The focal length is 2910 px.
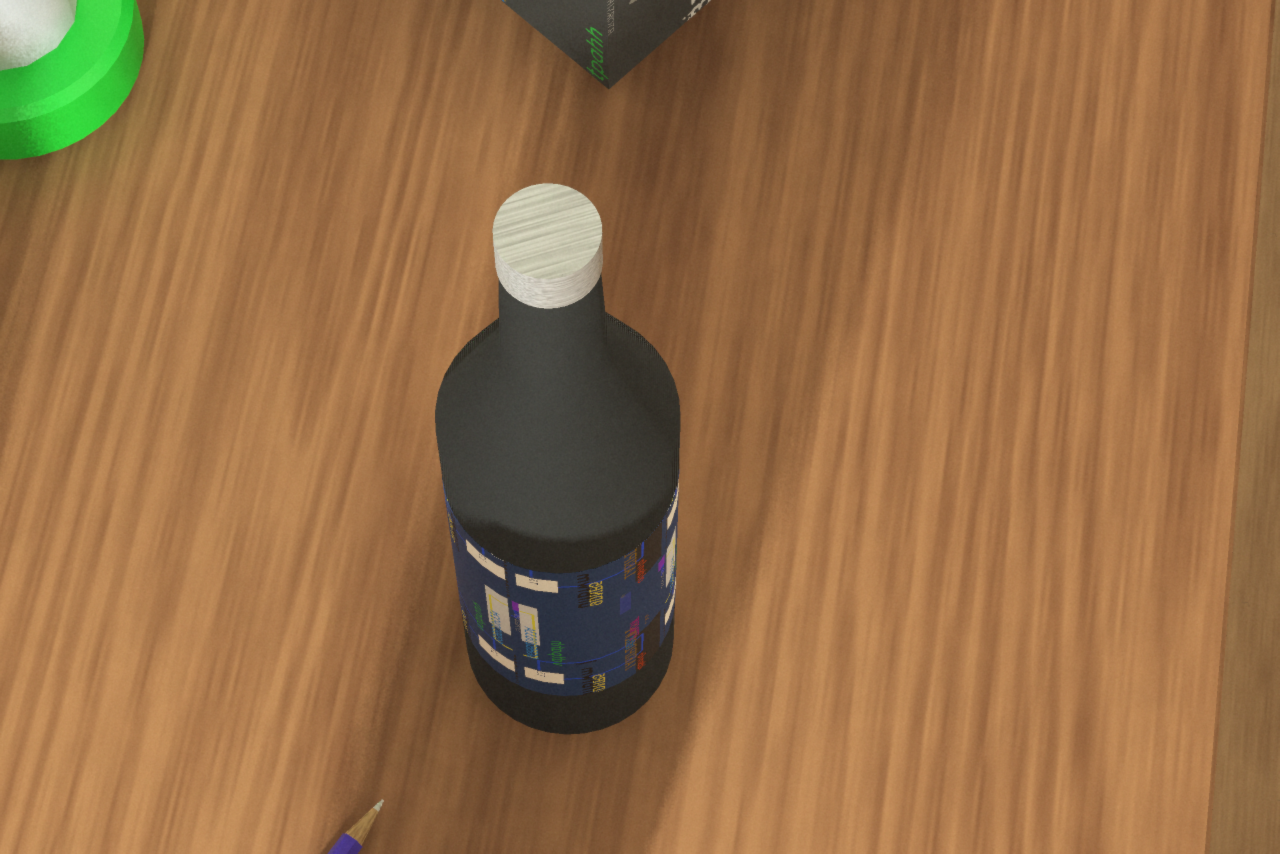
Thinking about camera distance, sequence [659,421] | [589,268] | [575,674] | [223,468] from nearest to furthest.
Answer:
[589,268], [659,421], [575,674], [223,468]

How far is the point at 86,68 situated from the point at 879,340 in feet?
1.07

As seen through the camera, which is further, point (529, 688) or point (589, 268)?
point (529, 688)

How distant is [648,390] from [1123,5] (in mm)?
399

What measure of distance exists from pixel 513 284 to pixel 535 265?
1.1 cm

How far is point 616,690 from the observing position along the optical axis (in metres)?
1.02

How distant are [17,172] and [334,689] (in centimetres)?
25.6

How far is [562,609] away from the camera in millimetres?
942

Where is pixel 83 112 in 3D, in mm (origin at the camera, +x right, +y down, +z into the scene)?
(-218, -123, 1141)

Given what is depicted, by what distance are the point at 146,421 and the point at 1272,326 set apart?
1.08 meters

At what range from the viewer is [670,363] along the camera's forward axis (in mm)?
1115

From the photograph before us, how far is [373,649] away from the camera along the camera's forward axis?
1.06 meters

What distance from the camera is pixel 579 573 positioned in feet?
3.01

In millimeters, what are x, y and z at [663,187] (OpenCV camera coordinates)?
(9, -95, 1149)

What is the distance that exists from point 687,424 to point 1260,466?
0.93 metres

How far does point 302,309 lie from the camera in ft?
3.69

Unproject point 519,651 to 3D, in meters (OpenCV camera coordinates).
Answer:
(-0.041, 0.076, 0.985)

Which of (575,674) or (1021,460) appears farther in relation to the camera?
(1021,460)

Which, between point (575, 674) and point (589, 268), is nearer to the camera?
point (589, 268)

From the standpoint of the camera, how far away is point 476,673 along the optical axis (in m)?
1.05

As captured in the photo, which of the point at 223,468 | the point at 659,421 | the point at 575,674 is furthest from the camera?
the point at 223,468

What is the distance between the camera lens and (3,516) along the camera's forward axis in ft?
3.57

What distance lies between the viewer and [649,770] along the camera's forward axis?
104.4cm
